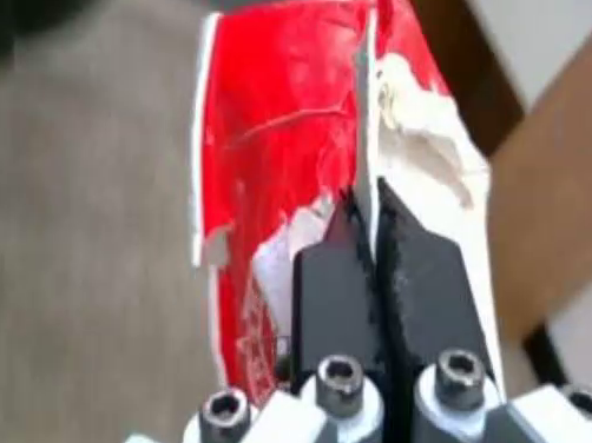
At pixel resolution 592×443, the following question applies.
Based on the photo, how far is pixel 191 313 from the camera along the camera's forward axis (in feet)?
2.043

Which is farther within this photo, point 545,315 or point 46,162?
point 545,315

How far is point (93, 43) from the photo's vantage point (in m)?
0.754

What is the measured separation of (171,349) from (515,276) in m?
0.491

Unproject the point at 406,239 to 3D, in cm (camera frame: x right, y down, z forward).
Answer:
(2.2, 0.3, 11.5)

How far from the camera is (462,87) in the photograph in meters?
1.095

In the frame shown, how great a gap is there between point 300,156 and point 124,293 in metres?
0.477

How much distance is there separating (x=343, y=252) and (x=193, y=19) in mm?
855

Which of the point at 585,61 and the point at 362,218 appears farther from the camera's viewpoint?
the point at 585,61

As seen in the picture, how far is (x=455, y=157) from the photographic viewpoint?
0.141 m

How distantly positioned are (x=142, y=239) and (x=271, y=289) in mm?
521

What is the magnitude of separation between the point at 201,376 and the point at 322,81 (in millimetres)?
468

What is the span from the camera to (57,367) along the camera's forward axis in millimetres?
506

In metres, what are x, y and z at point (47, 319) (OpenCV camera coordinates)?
(-0.223, 0.067, 0.524)

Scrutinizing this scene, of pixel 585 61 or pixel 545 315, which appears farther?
pixel 545 315

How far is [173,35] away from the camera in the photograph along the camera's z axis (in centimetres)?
87.3

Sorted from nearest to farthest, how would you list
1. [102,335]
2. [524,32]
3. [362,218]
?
[362,218] < [102,335] < [524,32]

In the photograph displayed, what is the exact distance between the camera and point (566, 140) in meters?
0.669

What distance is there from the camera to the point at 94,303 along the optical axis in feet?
1.838

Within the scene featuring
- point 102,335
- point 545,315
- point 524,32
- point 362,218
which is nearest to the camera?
point 362,218

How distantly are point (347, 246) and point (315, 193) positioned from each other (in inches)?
1.03

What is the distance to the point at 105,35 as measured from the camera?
2.544ft

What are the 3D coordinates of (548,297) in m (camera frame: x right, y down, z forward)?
(0.380, 0.085, 0.854)
